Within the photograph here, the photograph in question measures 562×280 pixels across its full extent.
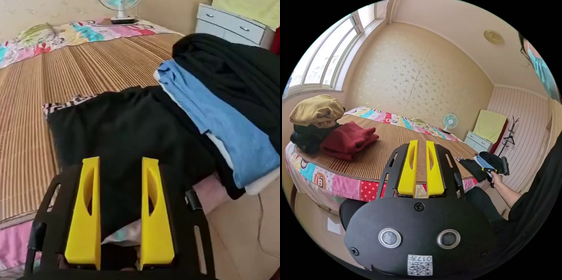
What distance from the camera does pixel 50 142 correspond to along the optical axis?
1.081ft

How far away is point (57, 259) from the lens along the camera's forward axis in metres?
0.047

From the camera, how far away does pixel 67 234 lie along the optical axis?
5.9cm

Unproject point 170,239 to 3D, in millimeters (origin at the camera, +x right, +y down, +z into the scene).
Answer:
(15, 43, 62)

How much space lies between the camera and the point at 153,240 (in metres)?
0.061

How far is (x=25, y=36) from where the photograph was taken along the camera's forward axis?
1.016 metres

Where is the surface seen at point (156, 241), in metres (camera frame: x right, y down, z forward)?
(0.008, 0.043, 0.061)

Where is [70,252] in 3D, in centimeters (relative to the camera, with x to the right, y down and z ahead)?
(-2.8, 4.6, 5.1)

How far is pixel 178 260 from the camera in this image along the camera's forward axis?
0.177 ft

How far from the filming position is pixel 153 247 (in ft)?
0.192

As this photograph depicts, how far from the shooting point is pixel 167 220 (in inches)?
2.83

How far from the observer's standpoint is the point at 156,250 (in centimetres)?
5.7
